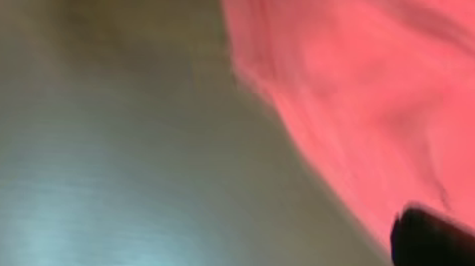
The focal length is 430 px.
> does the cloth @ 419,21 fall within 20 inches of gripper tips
yep
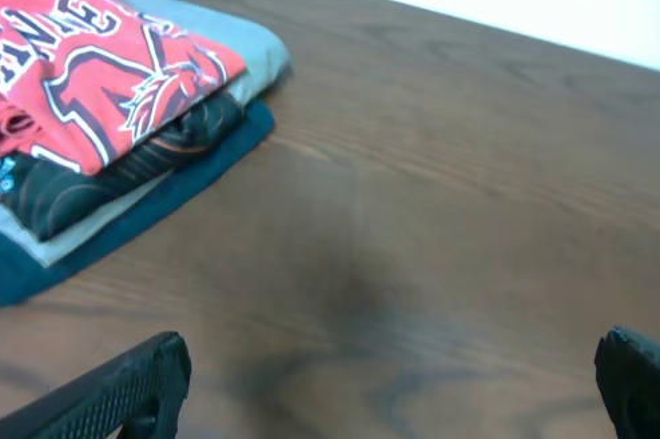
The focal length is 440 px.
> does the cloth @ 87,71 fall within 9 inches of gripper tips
nope
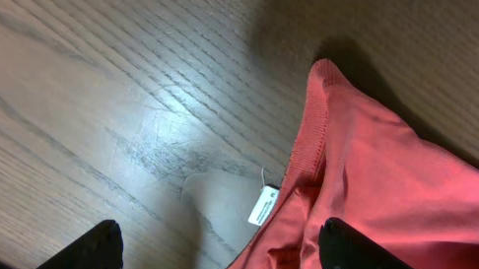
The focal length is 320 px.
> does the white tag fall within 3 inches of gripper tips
nope
